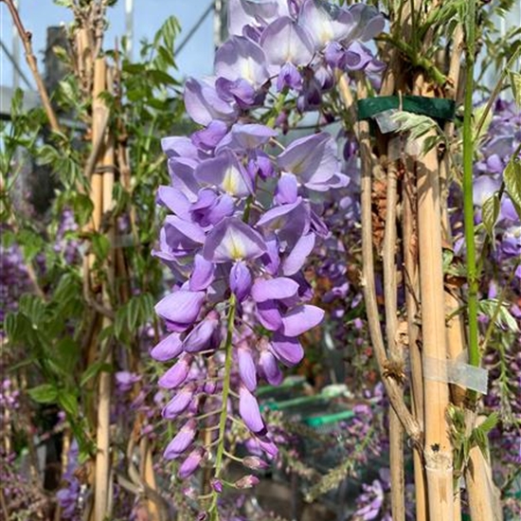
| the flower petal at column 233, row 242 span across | 2.2 cm |
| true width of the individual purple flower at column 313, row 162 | 2.2 cm |
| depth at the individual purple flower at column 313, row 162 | 41.4 cm |
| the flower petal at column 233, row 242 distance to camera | 38.8 cm |
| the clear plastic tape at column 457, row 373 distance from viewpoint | 41.9 cm |
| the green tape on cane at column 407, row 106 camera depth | 43.6 cm |
